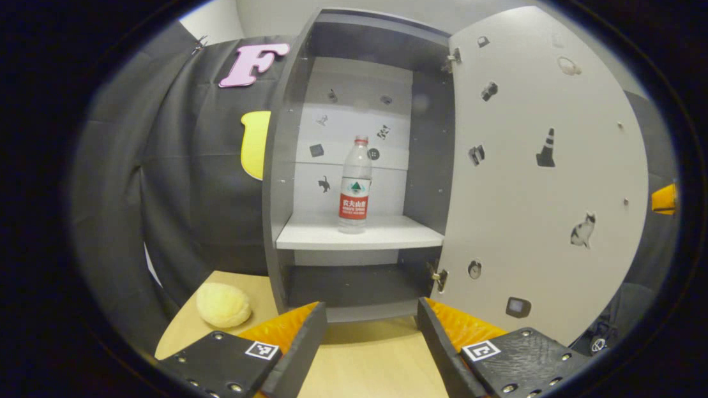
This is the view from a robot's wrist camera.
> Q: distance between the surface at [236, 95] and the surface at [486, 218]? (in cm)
They're about 103.1 cm apart.
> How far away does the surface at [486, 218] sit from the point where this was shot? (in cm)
29.3 cm or so.
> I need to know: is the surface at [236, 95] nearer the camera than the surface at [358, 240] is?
No
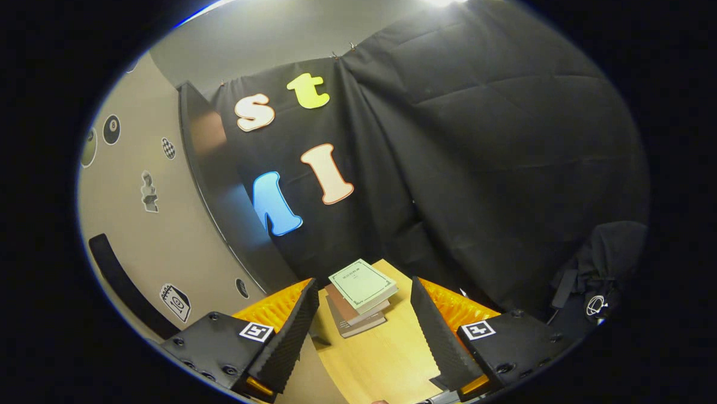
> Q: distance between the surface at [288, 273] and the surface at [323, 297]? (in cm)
They're about 21.6 cm apart.
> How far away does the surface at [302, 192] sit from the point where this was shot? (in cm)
80.5 cm or so.
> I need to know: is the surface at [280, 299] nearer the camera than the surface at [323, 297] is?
Yes
